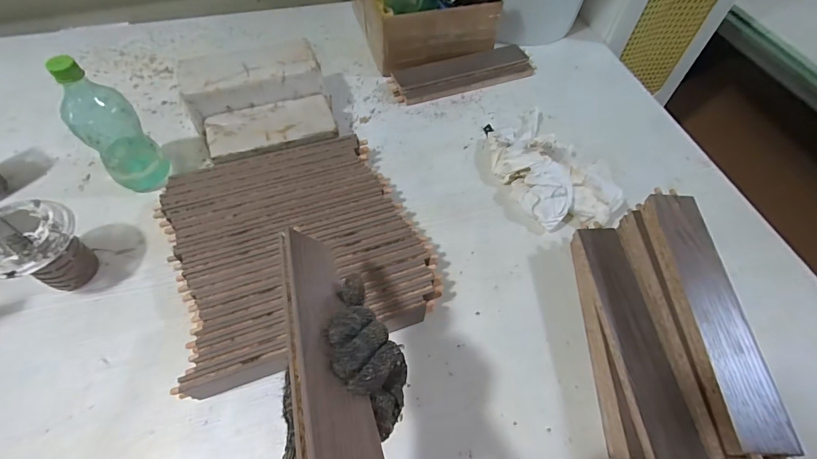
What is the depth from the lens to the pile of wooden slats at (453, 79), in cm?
79.4
